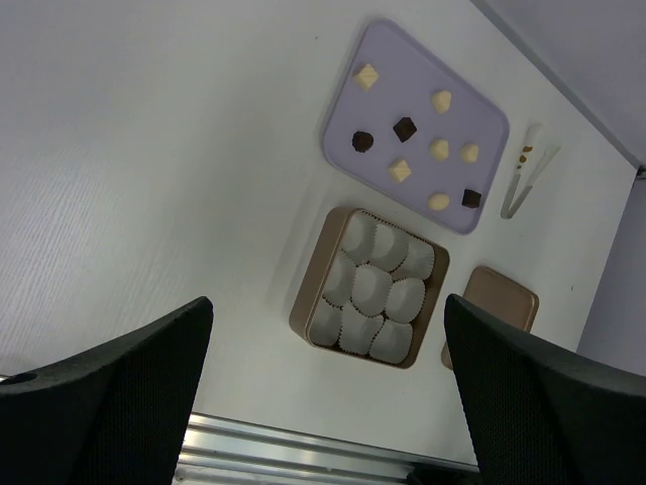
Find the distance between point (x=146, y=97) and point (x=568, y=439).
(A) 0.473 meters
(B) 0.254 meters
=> A
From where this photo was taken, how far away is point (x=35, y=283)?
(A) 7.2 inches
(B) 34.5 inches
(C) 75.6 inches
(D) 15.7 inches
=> D
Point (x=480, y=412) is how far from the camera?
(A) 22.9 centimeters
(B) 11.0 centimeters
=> B
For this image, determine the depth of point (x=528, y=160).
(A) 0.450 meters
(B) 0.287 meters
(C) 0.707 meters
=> C
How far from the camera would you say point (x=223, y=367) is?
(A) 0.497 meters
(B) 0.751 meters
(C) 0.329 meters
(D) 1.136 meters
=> A
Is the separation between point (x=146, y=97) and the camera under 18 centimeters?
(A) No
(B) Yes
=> A
